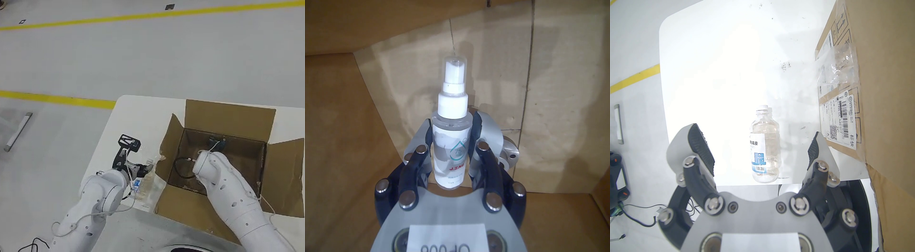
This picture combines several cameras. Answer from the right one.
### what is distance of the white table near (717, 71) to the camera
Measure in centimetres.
Estimated at 33.2 cm.

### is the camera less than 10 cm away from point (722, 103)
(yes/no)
no

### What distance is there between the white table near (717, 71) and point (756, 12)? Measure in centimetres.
My estimate is 19.9 cm.

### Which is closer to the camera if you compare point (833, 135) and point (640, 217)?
Point (833, 135), I think.

